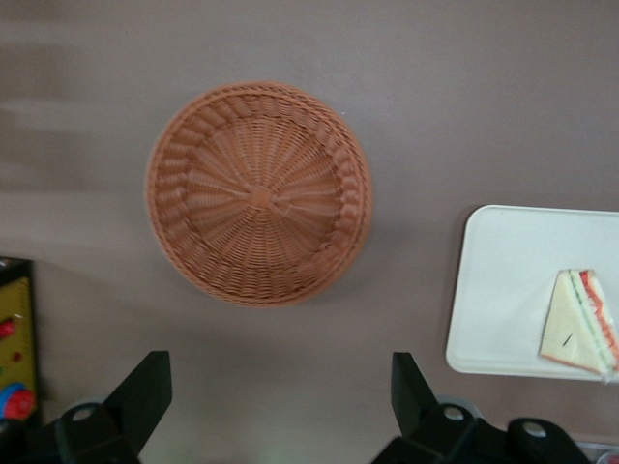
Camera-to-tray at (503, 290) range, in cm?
55.9
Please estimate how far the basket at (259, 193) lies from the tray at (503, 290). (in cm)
38.7
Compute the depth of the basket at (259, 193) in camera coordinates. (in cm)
51.8
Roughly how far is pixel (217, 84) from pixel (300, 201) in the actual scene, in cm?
19.2
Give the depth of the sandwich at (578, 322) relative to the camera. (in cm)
51.2
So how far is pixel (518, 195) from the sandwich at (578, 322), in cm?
19.1
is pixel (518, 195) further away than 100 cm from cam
No.
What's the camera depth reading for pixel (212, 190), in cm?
52.3
